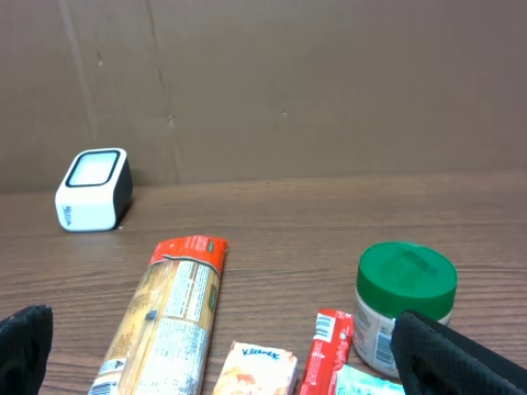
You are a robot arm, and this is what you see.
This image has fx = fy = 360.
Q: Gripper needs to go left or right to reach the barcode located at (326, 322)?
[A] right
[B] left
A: A
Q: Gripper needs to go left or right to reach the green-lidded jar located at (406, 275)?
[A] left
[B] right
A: B
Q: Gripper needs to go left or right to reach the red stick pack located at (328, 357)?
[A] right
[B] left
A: A
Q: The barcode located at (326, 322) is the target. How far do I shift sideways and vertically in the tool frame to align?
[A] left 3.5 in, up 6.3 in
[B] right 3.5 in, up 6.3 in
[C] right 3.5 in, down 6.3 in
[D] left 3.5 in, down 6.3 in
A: C
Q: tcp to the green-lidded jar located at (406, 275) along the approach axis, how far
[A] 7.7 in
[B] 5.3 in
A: B
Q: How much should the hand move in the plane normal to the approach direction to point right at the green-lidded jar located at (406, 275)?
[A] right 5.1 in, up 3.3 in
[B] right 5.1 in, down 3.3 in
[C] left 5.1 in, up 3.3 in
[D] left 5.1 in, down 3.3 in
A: B
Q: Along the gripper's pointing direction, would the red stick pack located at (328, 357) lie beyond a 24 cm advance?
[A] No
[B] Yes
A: A
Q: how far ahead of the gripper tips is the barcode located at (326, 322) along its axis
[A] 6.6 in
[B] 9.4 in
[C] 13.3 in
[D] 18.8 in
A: A
